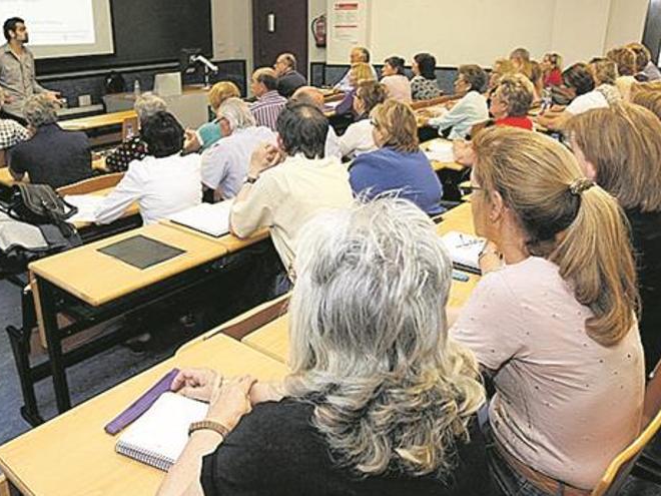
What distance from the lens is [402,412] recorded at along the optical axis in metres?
0.89

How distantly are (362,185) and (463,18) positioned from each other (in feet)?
20.2

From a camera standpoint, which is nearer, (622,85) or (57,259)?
(57,259)

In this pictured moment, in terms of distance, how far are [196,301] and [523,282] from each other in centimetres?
213

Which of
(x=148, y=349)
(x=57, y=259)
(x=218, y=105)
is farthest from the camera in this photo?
(x=218, y=105)

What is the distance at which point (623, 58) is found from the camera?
5.70 m

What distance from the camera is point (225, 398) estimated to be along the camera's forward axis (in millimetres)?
1247

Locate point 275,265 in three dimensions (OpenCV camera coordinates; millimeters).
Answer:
(-258, 81, 2894)

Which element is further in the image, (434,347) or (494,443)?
(494,443)

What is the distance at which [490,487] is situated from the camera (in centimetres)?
102

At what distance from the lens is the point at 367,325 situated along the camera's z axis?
894mm

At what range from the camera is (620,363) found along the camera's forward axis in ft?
4.25

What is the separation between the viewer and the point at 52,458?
1.29 meters

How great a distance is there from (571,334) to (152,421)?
3.01 ft

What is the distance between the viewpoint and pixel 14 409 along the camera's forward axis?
2.65m

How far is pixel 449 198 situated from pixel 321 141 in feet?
6.52

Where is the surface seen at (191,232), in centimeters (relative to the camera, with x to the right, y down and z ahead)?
(-59, -6, 262)

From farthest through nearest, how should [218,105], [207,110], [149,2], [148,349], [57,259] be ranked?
[149,2]
[207,110]
[218,105]
[148,349]
[57,259]

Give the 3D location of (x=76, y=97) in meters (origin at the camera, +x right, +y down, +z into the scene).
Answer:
(-3.17, -1.88, 7.72)

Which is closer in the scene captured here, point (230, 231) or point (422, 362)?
point (422, 362)

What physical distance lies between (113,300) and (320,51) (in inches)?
320

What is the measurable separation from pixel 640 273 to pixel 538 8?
6.93 metres

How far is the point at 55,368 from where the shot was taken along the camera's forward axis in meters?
2.42
